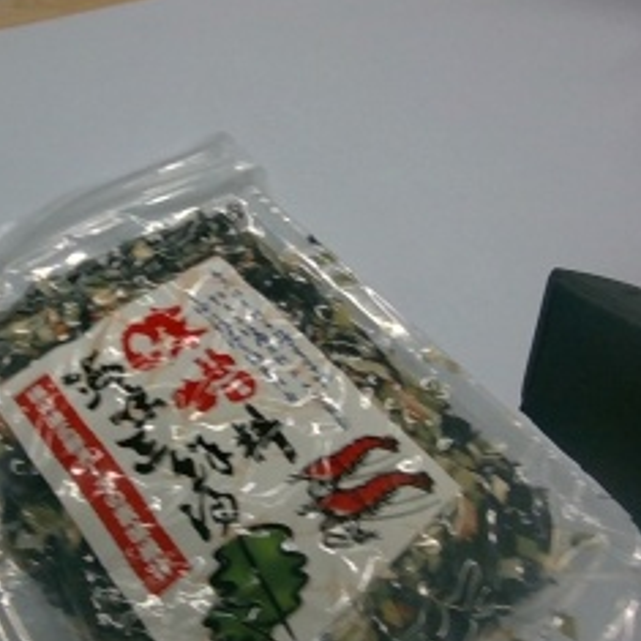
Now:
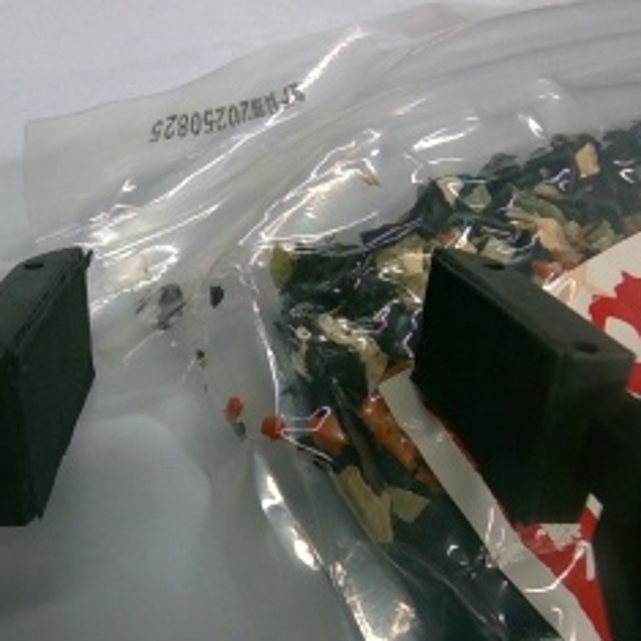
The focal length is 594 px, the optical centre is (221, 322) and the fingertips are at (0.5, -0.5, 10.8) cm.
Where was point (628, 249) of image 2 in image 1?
[157, 294]
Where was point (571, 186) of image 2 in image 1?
[128, 267]
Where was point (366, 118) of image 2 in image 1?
[2, 261]
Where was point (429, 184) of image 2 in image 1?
[32, 285]
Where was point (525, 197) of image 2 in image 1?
[91, 280]
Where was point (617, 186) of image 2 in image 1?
[160, 261]
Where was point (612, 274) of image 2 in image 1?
[142, 310]
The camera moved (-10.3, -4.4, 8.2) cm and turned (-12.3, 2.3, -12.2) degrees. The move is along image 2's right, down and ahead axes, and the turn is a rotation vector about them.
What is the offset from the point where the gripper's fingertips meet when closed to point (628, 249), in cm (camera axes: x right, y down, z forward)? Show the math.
Same point in image 1: (157, 294)
Lens distortion: small
Without the rotation = (157, 294) rotated by (12.3, -2.3, 12.2) degrees = (152, 147)
Shift in x = 152 − 628 = -476 px
Pixels from centre = 152 − 221 = -69 px
Depth = (focal length × move right − pixels from centre × move ahead) / shift = (594 × (-10.3) − (-69) × 8.2) / (-476) = (-6118.2 − (-565.8)) / (-476) = -5552.4 / (-476) = 11.7 cm
Right of the camera = (x − centre x) × depth / focal length = (628 − 221) × 11.7 / 594 = 8.0 cm
Down from the camera = (y − centre y) × depth / focal length = (249 − 322) × 11.7 / 594 = -1.4 cm
From the fingertips = (right, down, depth) − fingertips = (8.0, -1.4, 11.7) − (0.5, -0.5, 10.8) = (7.5, -0.9, 0.9) cm
Between the fingers? no
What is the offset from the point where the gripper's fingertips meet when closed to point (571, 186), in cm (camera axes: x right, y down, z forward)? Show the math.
Same point in image 1: (128, 267)
Lens distortion: small
Without the rotation = (128, 267) rotated by (12.3, -2.3, 12.2) degrees = (127, 111)
Shift in x = 127 − 571 = -444 px
Pixels from centre = 127 − 221 = -94 px
Depth = (focal length × move right − pixels from centre × move ahead) / shift = (594 × (-10.3) − (-94) × 8.2) / (-444) = (-6118.2 − (-770.8)) / (-444) = -5347.4 / (-444) = 12.0 cm
Right of the camera = (x − centre x) × depth / focal length = (571 − 221) × 12.0 / 594 = 7.1 cm
Down from the camera = (y − centre y) × depth / focal length = (186 − 322) × 12.0 / 594 = -2.7 cm
From the fingertips = (right, down, depth) − fingertips = (7.1, -2.7, 12.0) − (0.5, -0.5, 10.8) = (6.6, -2.2, 1.2) cm
Between the fingers? no
